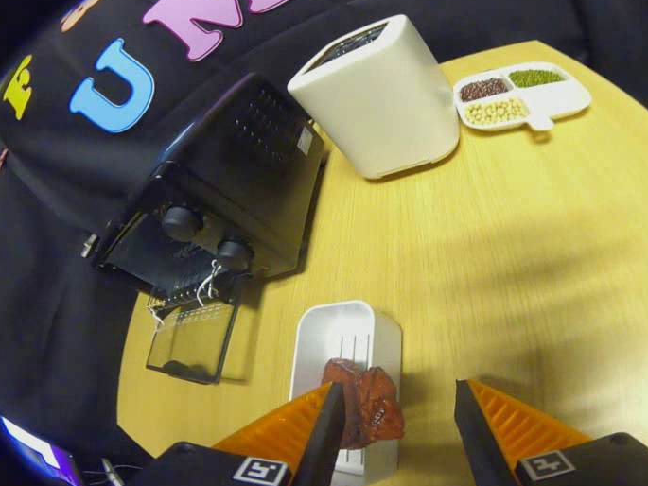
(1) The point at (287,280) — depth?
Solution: 35.4cm
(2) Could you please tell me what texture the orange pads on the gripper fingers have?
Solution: Ridged, with parallel lines
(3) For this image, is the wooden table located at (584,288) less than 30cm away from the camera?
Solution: yes
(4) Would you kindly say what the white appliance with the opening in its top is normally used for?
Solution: It is normally used for toasting slices of bread.
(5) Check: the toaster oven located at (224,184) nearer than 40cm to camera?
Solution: yes
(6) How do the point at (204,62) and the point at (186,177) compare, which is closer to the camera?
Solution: the point at (186,177)
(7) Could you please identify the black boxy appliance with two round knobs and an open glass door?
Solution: A toaster oven
